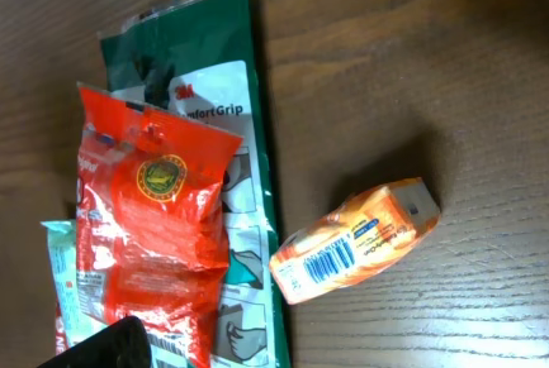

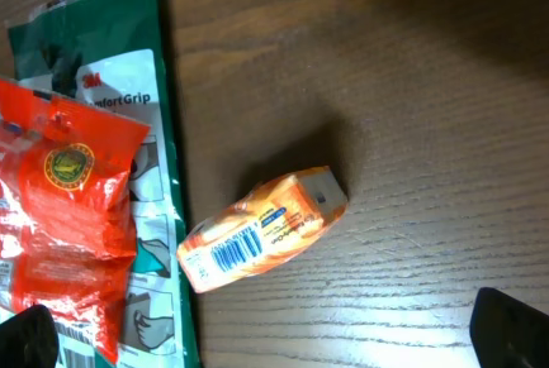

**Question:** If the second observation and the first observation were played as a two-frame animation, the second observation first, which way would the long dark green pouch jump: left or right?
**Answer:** right

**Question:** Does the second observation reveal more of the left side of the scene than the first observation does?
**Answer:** no

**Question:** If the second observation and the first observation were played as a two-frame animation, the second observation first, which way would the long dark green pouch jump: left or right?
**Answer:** right

